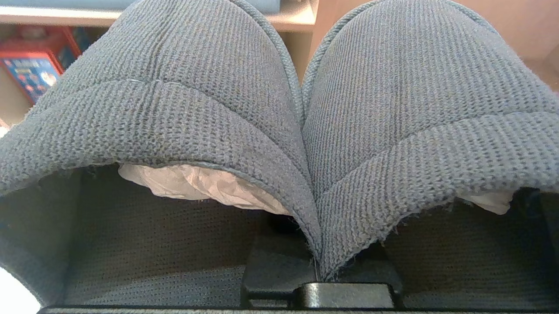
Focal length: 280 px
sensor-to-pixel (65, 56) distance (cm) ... 72.7
